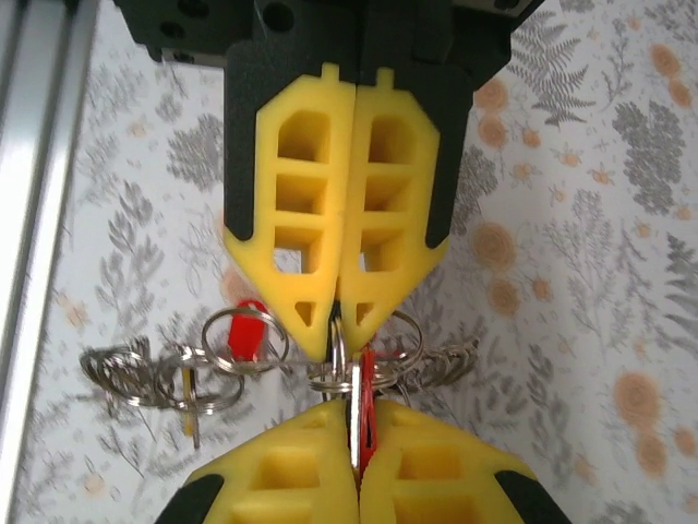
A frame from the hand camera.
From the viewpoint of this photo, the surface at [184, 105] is 308 mm away.
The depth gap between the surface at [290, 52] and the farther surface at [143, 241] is 195 mm.
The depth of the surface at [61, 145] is 281 mm.
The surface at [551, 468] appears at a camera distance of 313 mm.
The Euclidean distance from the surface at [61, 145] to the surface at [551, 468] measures 413 mm.
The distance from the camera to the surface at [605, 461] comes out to 325 mm.
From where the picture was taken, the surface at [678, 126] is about 440 mm away.
